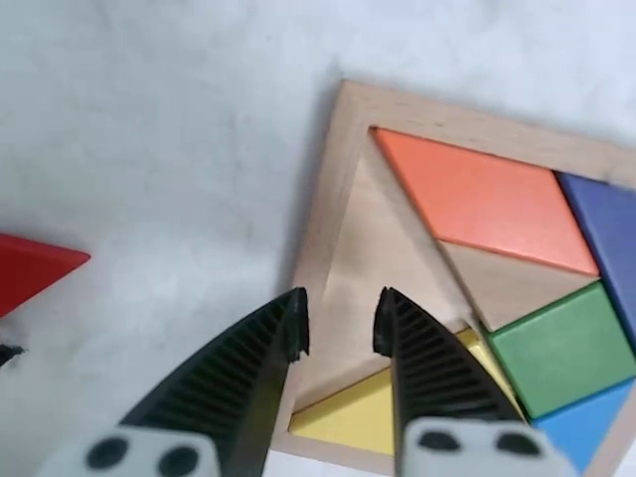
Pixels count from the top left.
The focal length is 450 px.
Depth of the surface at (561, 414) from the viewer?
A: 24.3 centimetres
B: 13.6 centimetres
B
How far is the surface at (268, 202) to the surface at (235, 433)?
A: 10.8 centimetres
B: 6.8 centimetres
B
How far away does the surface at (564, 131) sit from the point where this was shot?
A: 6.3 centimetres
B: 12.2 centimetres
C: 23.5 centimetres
B
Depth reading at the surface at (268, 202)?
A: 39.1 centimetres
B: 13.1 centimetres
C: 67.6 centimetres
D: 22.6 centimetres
B
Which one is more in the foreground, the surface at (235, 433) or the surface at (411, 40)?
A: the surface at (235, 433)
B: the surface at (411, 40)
A
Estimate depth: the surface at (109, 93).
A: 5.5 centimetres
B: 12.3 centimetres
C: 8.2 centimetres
B
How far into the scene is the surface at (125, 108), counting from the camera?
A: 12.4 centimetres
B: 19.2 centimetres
A
